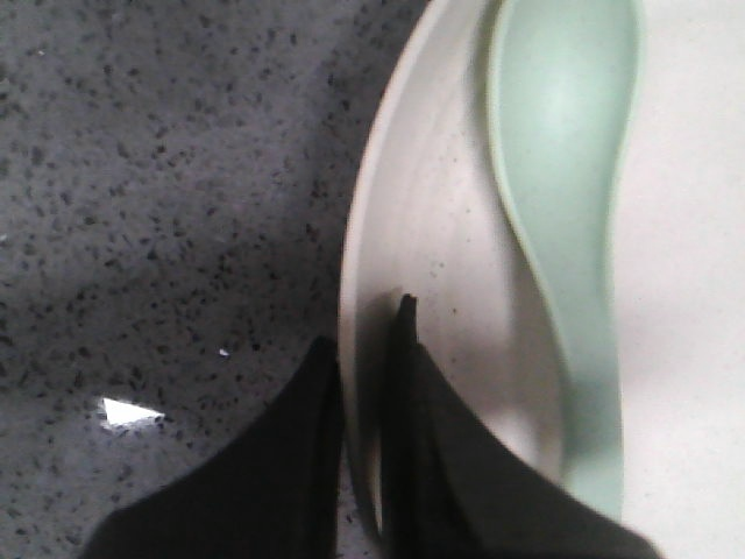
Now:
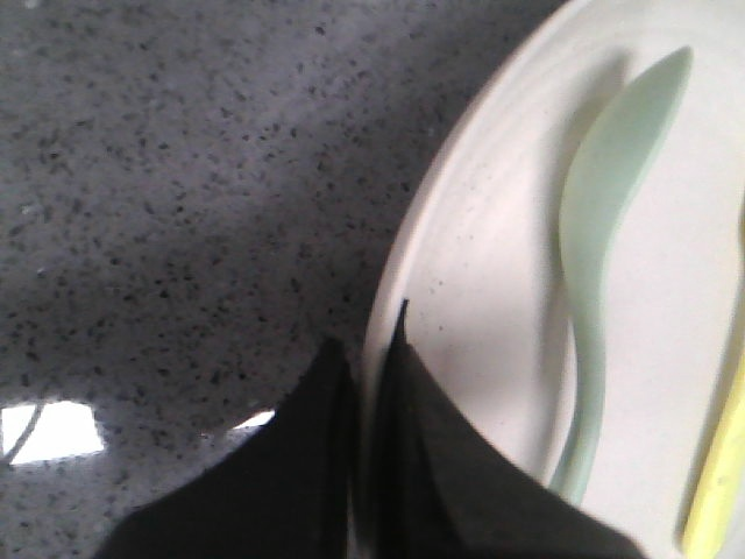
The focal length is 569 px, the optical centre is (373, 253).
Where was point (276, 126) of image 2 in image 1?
[264, 30]
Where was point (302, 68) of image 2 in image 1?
out of view
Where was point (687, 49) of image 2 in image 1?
out of view
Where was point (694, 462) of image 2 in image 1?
out of view
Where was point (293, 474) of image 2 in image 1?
on the gripper
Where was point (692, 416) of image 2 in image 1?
out of view
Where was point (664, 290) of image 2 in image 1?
out of view
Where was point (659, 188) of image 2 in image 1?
out of view
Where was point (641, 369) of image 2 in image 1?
out of view
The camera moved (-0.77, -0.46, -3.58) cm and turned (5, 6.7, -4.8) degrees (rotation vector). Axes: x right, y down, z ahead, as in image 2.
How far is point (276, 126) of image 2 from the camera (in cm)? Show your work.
Match in image 1: (264, 30)
Lens distortion: small
Corrected for the turn = (264, 30) rotated by (-5, -6.7, 4.8) degrees = (215, 69)
Shift in x = 215 - 276 = -61 px
Pixels from centre = 215 - 373 = -158 px
Depth = (focal length * move right - pixels from centre * move ahead) / shift = (569 * (-0.77) - (-158) * (-3.58)) / (-61) = (-438.13 - 565.64) / (-61) = -1003.77 / (-61) = 16.5 cm
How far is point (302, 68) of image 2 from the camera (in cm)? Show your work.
Match in image 1: out of view, so can't triangulate
Depth ≈ 16.7 cm
